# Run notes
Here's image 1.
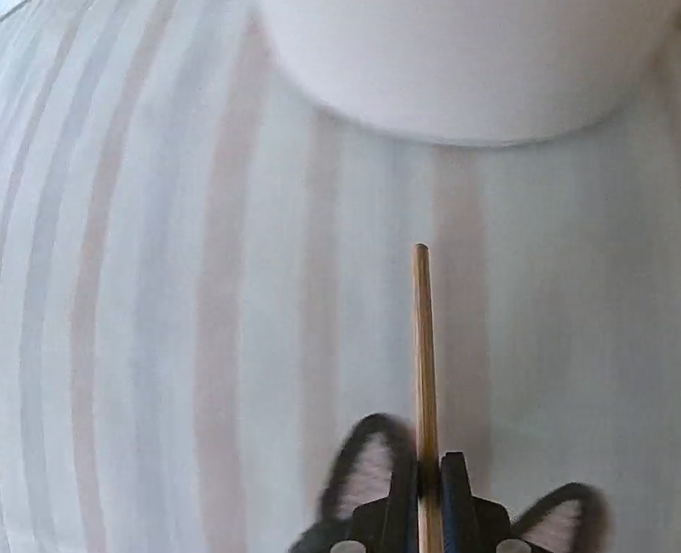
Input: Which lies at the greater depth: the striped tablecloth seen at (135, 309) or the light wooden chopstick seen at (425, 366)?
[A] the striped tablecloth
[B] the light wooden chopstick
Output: A
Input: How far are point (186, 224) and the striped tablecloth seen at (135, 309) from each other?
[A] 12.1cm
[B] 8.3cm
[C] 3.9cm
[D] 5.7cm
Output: C
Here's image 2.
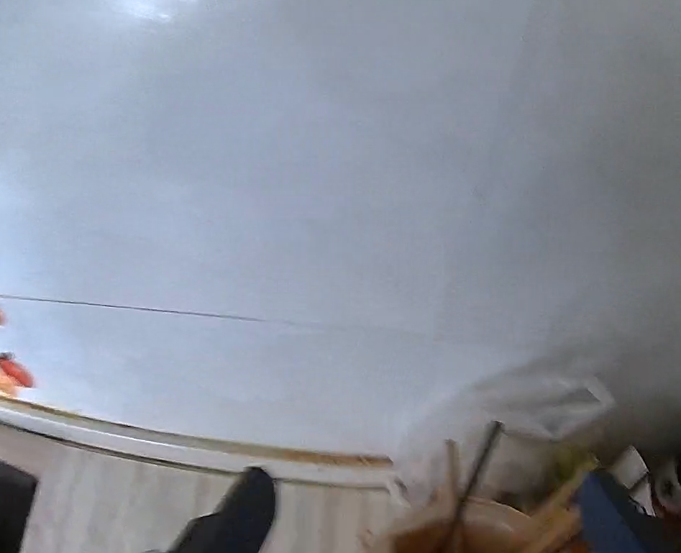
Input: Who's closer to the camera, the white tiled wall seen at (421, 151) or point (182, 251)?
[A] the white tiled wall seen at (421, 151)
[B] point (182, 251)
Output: A
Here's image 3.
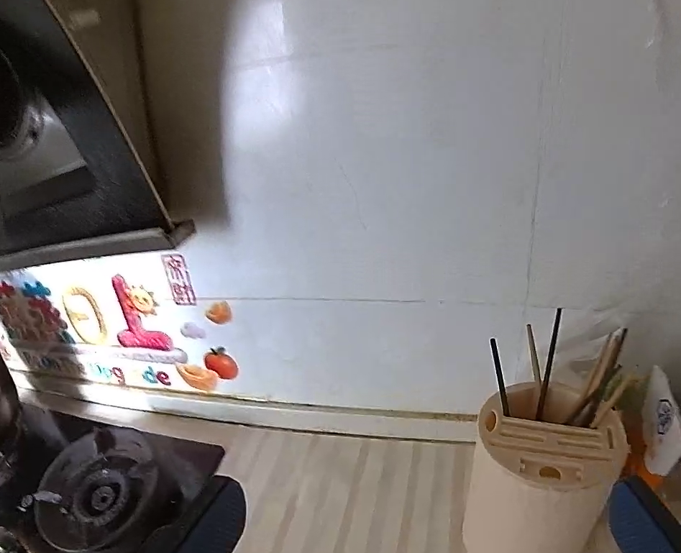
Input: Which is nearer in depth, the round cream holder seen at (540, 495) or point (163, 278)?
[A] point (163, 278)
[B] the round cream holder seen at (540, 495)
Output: B
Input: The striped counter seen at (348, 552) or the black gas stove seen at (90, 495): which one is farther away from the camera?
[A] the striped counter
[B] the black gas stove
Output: B
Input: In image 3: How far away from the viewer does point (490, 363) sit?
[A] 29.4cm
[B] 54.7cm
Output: B
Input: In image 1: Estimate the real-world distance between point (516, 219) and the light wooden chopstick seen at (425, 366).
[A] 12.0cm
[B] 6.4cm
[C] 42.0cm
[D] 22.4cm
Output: B
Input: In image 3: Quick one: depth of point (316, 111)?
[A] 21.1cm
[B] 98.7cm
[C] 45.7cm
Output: C
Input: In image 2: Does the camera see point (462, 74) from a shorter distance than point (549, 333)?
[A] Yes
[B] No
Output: A
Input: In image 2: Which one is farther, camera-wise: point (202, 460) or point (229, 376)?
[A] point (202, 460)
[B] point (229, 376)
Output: A
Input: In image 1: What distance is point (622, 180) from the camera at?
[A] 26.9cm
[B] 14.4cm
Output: B
